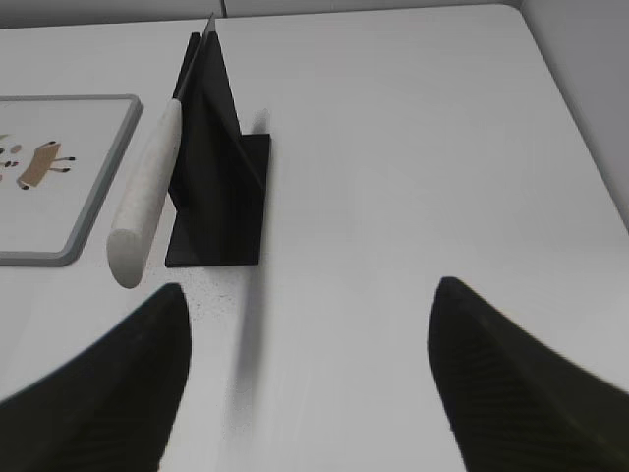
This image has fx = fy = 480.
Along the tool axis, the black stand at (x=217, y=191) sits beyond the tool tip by 26.4 cm.
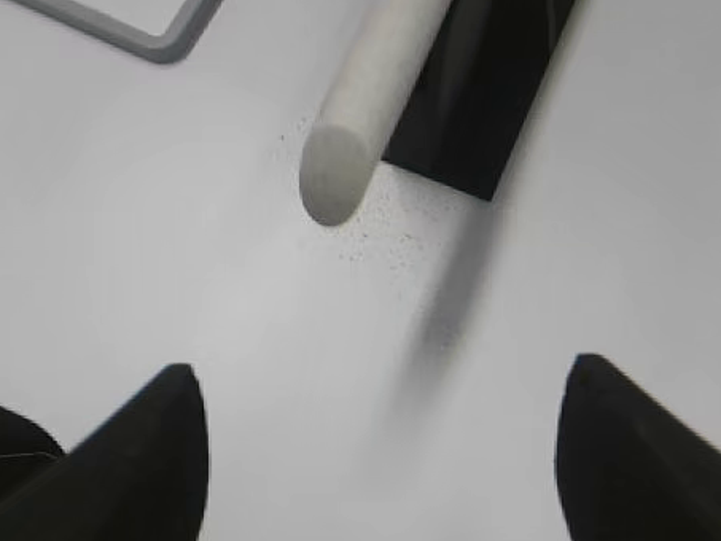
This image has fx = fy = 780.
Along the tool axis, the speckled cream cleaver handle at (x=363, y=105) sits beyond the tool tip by 9.2 cm.
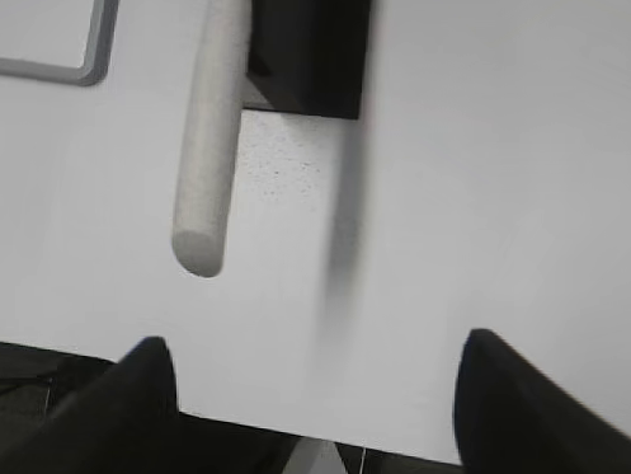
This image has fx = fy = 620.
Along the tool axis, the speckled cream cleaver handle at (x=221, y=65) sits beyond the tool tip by 13.1 cm.
